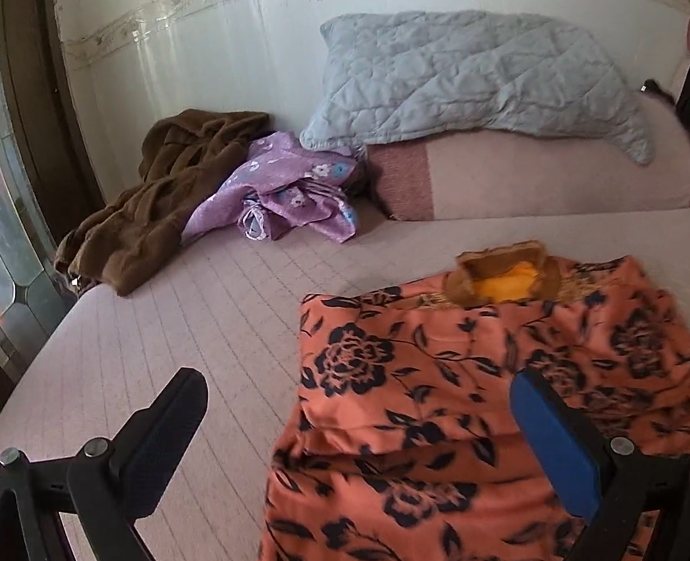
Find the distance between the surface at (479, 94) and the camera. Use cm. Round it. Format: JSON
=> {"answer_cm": 45}
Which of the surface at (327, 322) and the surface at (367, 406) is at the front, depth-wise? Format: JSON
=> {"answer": "surface at (367, 406)"}
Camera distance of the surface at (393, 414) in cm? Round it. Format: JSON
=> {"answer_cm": 26}
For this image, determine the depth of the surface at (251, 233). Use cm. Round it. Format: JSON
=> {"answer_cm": 54}
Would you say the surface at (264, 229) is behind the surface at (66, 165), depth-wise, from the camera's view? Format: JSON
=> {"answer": false}
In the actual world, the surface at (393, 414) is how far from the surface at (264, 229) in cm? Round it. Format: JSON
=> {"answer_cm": 36}
